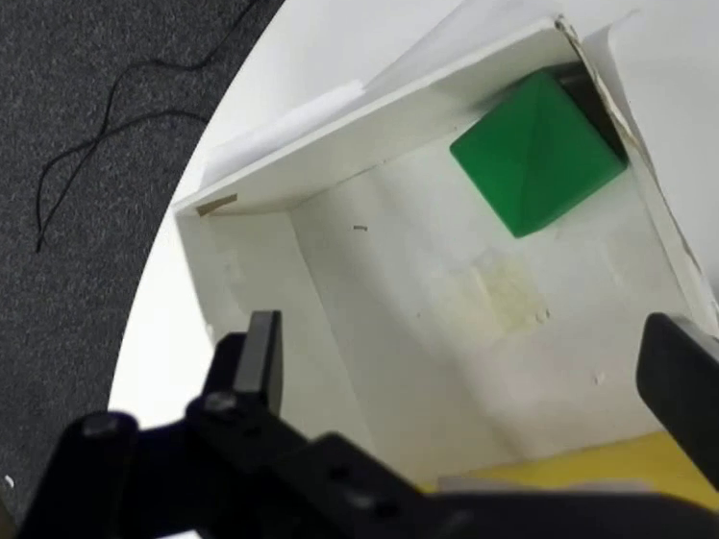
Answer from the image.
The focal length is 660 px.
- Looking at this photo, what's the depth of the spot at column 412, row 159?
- 33.9 cm
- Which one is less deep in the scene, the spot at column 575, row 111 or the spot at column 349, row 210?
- the spot at column 575, row 111
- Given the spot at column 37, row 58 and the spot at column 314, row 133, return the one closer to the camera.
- the spot at column 314, row 133
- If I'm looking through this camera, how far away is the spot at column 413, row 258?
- 34.6 cm
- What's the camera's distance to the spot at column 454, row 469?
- 35.1 cm
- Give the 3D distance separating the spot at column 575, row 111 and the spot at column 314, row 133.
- 10.1 cm
